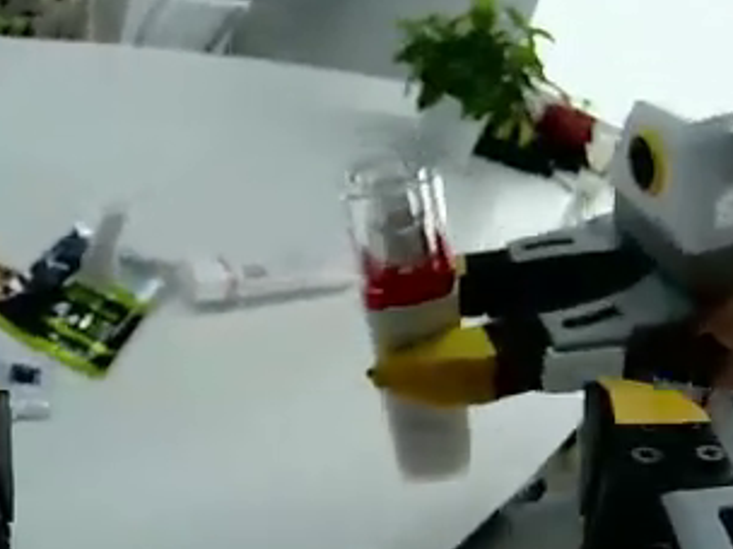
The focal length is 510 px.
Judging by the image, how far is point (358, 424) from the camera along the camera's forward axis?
387mm

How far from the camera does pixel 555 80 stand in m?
2.199

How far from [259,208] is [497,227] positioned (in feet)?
1.386

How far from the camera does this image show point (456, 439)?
0.234 meters

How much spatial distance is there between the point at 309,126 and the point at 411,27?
0.349 metres

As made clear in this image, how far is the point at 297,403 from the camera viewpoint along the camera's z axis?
383 mm

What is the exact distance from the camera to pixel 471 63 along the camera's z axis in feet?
3.207

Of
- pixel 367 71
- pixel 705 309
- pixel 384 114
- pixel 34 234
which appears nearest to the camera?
pixel 705 309

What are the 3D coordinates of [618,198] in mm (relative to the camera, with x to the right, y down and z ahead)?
(121, -30, 222)

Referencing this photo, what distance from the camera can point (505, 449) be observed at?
0.416m

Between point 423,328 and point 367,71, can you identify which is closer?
point 423,328

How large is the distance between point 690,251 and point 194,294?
0.384 meters

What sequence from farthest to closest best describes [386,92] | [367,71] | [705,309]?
[367,71], [386,92], [705,309]

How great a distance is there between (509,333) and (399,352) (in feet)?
0.144

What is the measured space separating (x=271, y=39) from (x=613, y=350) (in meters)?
3.378

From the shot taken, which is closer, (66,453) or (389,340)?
(389,340)

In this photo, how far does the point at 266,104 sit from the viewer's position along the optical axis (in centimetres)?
97.0

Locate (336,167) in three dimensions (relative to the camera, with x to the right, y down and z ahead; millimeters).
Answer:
(-47, -172, 813)

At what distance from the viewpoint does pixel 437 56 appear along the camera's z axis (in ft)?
3.292

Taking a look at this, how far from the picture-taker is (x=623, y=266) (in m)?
0.224

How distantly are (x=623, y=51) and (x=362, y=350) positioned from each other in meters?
2.187

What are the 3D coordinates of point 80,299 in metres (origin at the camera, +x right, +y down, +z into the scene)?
(-0.226, 0.028, 0.366)

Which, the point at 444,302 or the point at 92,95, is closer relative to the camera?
the point at 444,302
